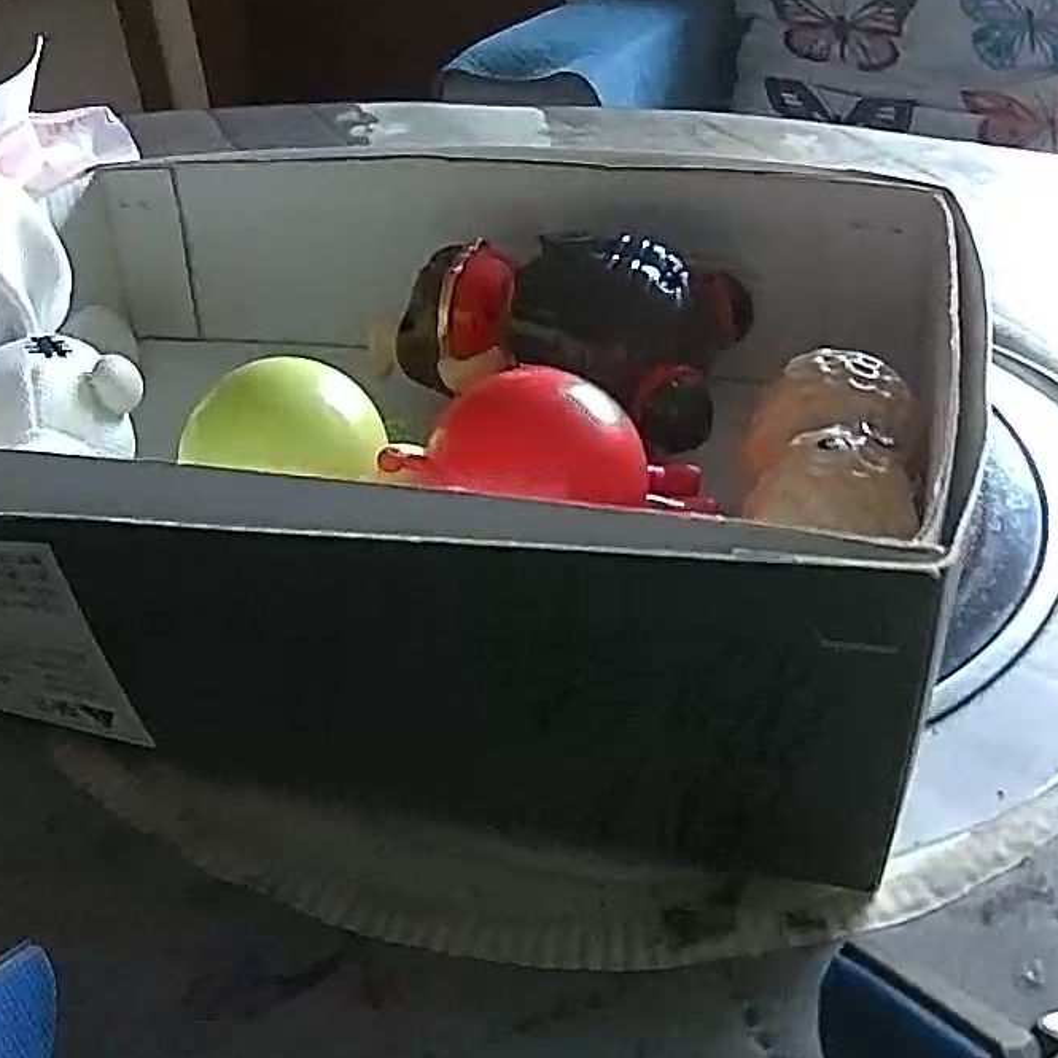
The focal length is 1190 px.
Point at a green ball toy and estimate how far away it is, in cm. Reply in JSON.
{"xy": [279, 417], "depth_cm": 25.6}
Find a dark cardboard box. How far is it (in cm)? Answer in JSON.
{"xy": [438, 676], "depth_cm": 19.2}
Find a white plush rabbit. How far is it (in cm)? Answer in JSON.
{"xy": [32, 374], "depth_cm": 28.3}
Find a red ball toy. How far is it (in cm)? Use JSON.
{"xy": [541, 438], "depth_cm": 24.1}
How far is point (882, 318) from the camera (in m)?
0.307
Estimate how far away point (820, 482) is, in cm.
22.6
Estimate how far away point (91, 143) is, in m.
0.497
